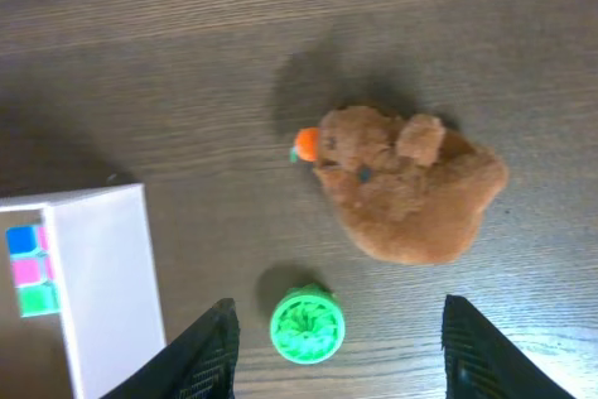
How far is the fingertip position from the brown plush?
13.9 cm
